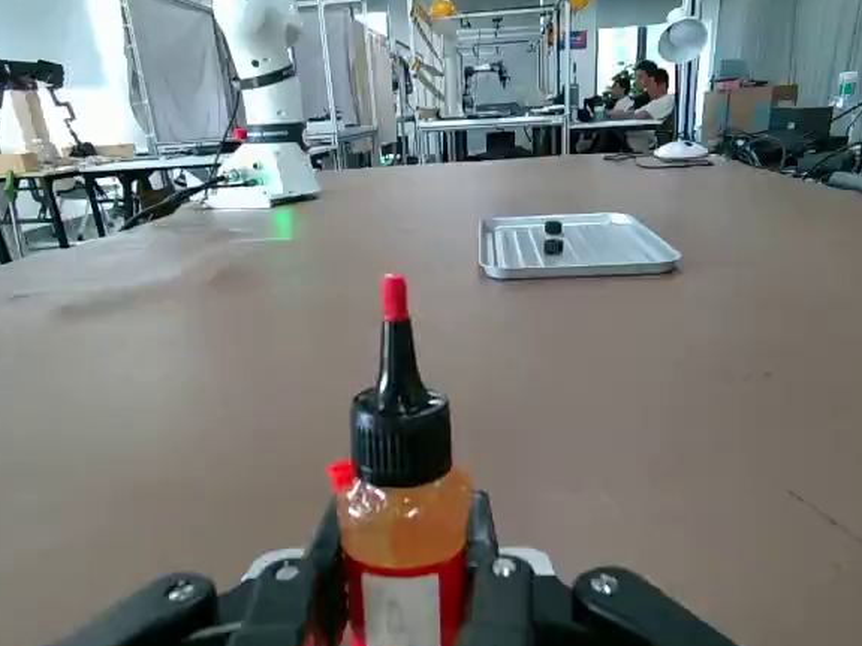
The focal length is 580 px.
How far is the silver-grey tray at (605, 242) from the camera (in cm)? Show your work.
Real size ≈ 20.1 cm
Edges: (479, 248), (666, 242)
Size in the image = √((666 - 479)² + (248 - 242)²) = 187 px
Distance = focal length × real size / size in the image = 580 × 20.1 / 187 = 62.3 cm
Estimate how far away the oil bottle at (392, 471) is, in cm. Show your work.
Real size ≈ 2.3 cm
Edges: (353, 471), (463, 471)
Size in the image = 463 - 353 = 110 px
Distance = focal length × real size / size in the image = 580 × 2.3 / 110 = 12.1 cm
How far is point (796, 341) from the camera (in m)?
0.389
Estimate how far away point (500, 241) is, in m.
0.702
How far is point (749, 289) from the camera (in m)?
0.499
